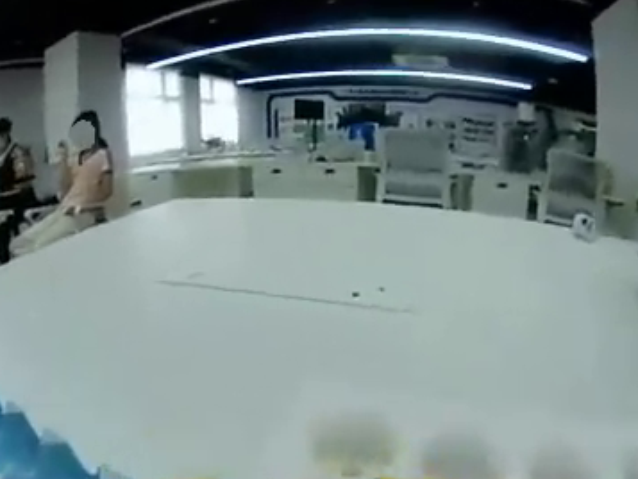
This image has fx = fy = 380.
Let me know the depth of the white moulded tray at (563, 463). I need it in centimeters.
~12.4 centimeters

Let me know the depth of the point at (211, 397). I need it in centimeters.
~22.5 centimeters

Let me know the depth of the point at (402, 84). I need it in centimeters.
~610.9 centimeters

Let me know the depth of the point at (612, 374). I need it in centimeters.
~23.1 centimeters

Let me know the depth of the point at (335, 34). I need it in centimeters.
~459.0 centimeters

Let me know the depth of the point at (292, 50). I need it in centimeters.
~573.4 centimeters

